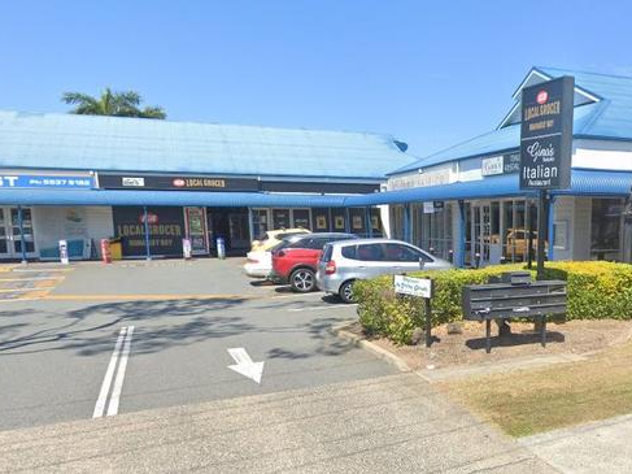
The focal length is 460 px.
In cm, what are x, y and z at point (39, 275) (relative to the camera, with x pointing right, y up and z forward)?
(-1029, -145, 1760)

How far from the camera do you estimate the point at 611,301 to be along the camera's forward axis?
26.3 feet

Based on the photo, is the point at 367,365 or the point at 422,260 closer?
the point at 367,365

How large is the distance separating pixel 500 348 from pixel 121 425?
4927 mm

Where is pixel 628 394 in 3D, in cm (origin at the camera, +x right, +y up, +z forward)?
(330, -166, 479)

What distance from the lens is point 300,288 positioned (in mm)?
13012

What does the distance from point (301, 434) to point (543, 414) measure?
2307 millimetres

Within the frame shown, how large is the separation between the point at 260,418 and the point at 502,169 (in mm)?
12394

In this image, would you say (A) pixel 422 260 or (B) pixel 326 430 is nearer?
(B) pixel 326 430

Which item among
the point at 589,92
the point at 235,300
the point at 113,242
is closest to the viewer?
the point at 235,300

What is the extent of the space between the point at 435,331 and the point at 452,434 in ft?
10.9

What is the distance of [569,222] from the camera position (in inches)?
521

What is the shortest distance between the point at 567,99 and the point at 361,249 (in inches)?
214

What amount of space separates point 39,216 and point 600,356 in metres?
23.6

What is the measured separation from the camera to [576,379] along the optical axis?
522 cm

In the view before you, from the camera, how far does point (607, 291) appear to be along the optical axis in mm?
8030

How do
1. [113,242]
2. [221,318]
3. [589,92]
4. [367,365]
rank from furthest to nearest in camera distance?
[113,242] > [589,92] > [221,318] > [367,365]

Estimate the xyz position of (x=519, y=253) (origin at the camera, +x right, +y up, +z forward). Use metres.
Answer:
(6.57, -0.54, 14.73)

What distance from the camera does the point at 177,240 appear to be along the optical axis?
24410mm

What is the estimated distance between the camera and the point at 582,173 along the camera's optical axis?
12.0 metres

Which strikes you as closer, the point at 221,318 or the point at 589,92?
the point at 221,318

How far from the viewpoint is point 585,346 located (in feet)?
21.5

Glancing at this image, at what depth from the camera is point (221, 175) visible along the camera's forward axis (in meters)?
24.6
